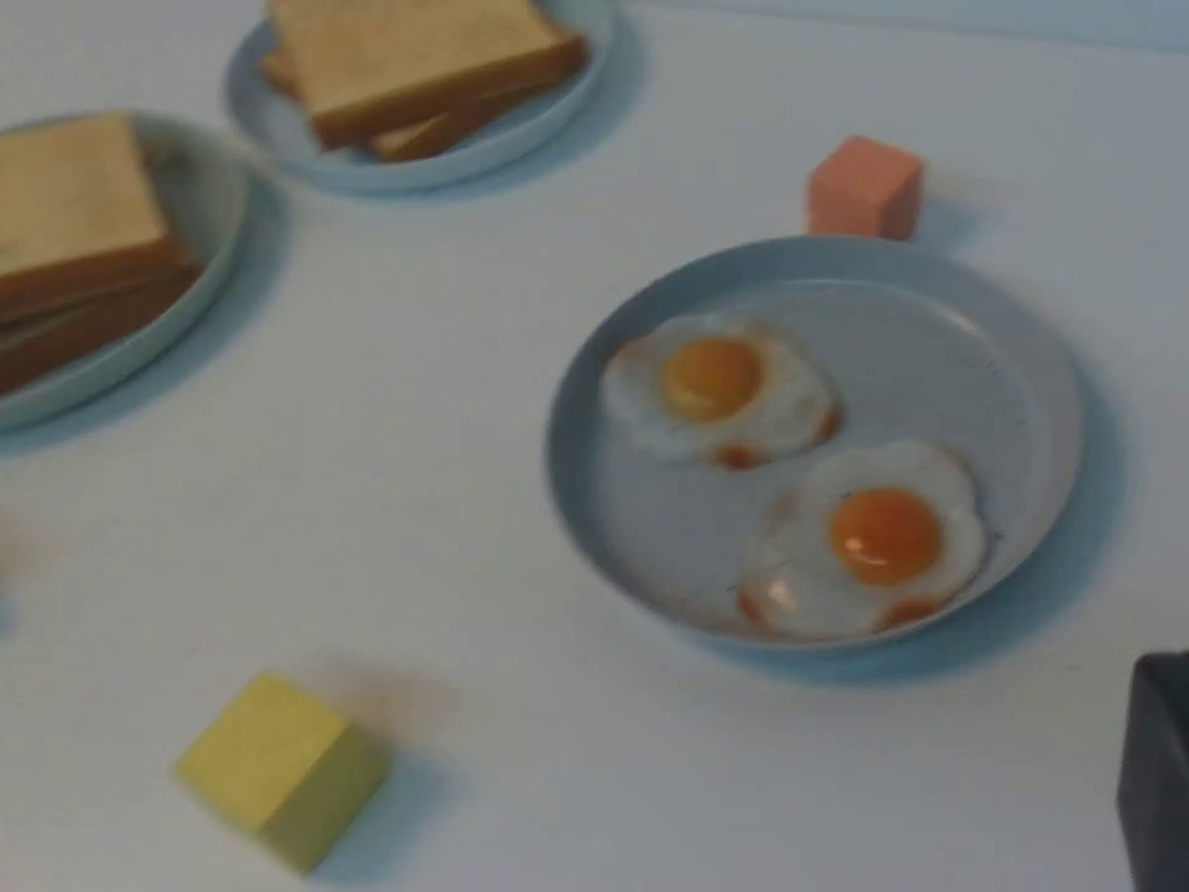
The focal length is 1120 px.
Prompt: If I'm facing the camera, should I look to my right or left of the pink block near x=866, y=183 to find the yellow block near x=283, y=766?
Response: right

Prompt: Which would a vertical shutter slit moving right-to-left across the frame expose first, the pink block near x=866, y=183 or the yellow block near x=283, y=766?
Response: the pink block

Prompt: If y counts upward from the bottom of the image, does min(y of the pink block near x=866, y=183, y of the yellow block near x=283, y=766) equal the y of the pink block near x=866, y=183?
Response: no

